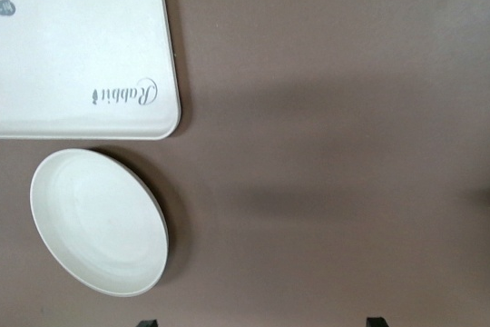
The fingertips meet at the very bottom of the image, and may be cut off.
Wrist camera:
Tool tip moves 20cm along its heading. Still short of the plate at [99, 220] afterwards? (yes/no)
yes
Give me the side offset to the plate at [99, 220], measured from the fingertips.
My estimate is 23.1cm to the left.
